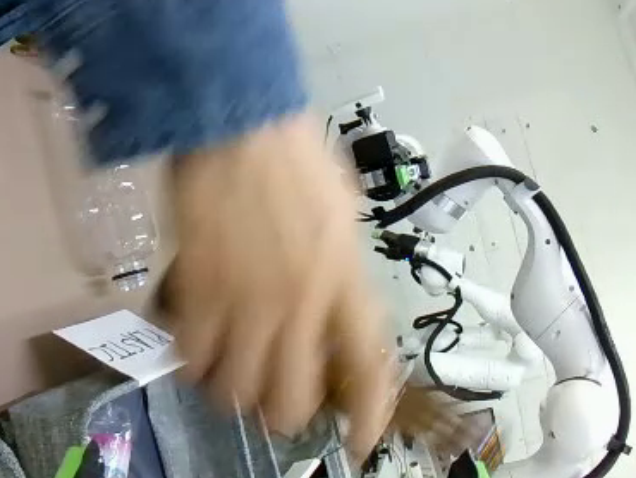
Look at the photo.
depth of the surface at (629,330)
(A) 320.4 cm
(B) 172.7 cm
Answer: (A) 320.4 cm
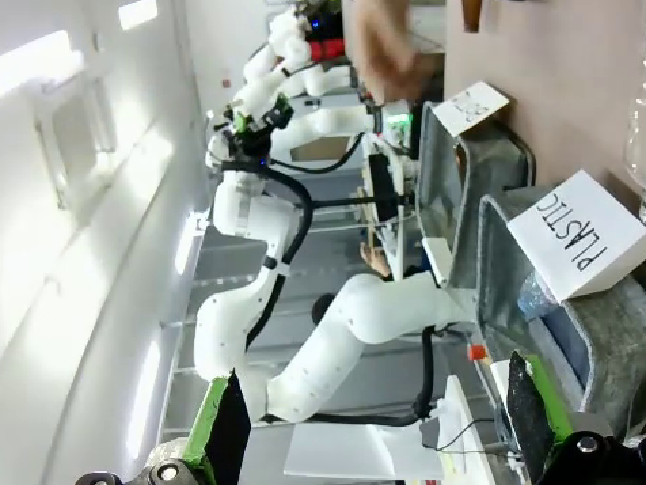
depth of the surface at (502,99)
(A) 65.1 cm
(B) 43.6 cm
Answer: (A) 65.1 cm
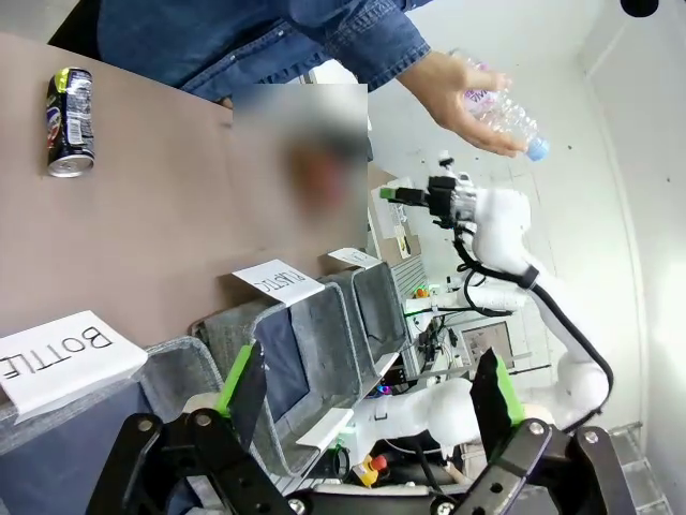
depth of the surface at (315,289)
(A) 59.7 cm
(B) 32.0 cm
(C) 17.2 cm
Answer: (A) 59.7 cm
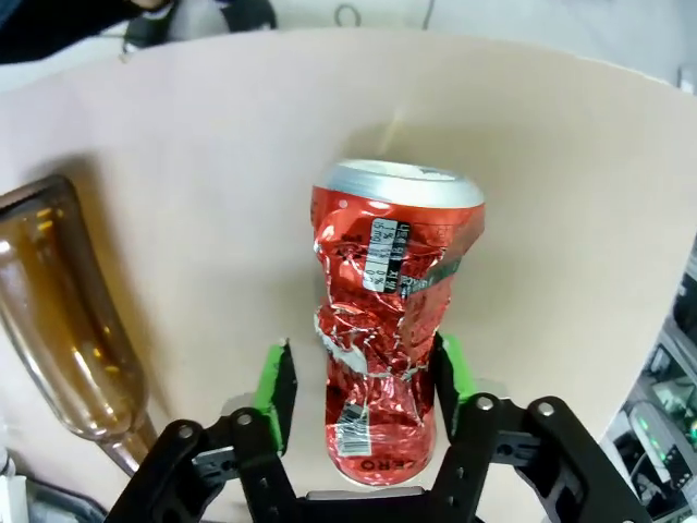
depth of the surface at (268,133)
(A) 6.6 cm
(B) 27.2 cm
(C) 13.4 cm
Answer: (C) 13.4 cm
